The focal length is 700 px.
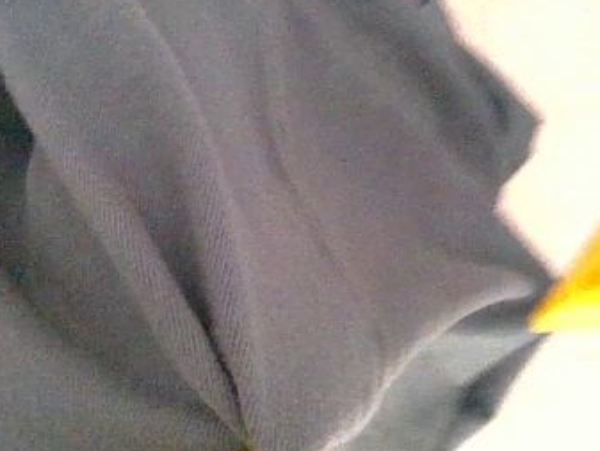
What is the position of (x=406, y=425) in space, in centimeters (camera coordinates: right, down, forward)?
(4.4, 8.2, 28.9)

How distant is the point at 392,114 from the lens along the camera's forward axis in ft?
0.88

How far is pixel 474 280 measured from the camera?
247mm

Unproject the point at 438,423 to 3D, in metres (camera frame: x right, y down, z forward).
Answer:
(0.058, 0.083, 0.296)

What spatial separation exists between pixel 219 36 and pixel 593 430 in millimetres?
281

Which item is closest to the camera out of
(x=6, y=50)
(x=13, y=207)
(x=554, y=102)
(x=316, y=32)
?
(x=6, y=50)

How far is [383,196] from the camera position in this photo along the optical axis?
25.5cm

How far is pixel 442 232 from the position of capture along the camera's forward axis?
259 millimetres

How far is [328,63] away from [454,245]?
0.08 m

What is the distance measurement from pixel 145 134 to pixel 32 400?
2.74 inches

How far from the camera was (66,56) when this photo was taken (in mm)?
162

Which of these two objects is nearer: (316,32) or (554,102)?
(316,32)

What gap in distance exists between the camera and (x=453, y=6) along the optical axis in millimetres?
326

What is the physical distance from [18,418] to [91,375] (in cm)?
2.2

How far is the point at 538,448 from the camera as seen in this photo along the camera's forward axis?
1.155 ft

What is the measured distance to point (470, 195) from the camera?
0.27m

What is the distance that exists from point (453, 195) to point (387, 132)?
0.111ft

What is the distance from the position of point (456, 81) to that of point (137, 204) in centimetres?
18.5

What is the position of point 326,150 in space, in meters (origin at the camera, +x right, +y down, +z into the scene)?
(0.009, -0.027, 0.251)

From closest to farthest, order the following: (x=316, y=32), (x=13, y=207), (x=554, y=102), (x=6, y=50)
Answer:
1. (x=6, y=50)
2. (x=13, y=207)
3. (x=316, y=32)
4. (x=554, y=102)

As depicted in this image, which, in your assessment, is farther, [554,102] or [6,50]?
[554,102]

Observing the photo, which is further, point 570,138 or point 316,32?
point 570,138

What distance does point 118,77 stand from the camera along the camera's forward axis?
6.12 inches
